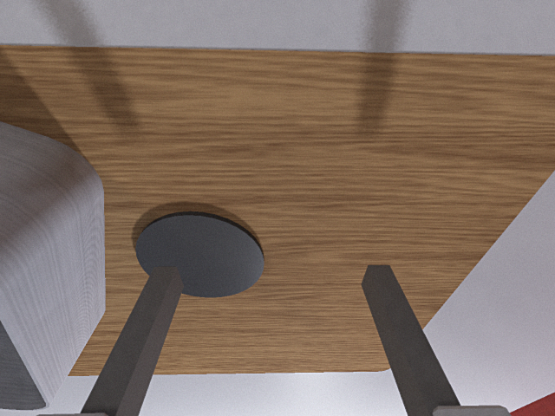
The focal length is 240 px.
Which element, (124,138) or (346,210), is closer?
(124,138)

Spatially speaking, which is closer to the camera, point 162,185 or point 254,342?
point 162,185

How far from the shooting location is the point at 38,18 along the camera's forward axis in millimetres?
89

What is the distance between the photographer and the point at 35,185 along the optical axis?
0.326ft

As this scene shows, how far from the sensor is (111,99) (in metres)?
0.106

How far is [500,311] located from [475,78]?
0.790ft

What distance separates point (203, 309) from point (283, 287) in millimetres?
81

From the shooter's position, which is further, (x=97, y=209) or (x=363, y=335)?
(x=363, y=335)

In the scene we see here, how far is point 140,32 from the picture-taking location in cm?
9.2

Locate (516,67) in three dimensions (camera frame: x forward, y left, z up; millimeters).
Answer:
(102, -103, 61)

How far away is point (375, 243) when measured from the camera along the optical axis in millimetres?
168

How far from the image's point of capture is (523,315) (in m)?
0.235

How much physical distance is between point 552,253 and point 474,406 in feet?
0.597

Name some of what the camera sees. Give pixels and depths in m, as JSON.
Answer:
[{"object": "coaster", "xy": [202, 252], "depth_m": 0.164}]

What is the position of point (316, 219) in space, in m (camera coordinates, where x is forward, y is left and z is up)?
(0.153, -0.026, -0.008)

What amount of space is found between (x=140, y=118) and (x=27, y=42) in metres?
0.045

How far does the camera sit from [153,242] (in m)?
0.157

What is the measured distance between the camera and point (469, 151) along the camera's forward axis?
0.125 metres
